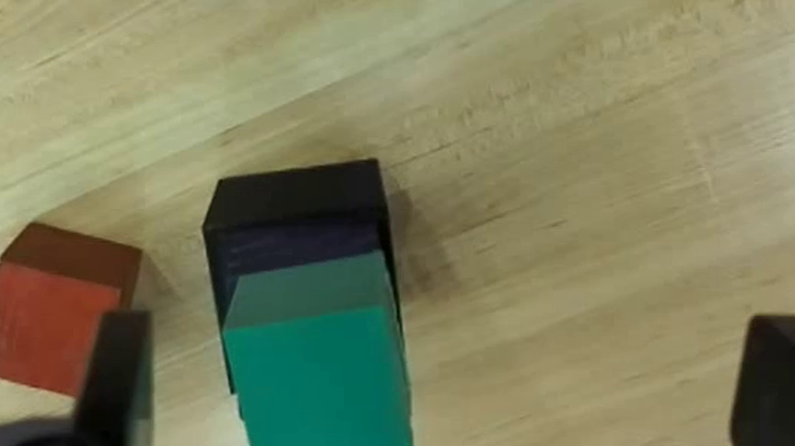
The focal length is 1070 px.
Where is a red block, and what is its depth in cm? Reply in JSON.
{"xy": [51, 319], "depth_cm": 41.5}
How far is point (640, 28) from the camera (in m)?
0.41
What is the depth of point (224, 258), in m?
0.36
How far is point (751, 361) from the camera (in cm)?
15.8
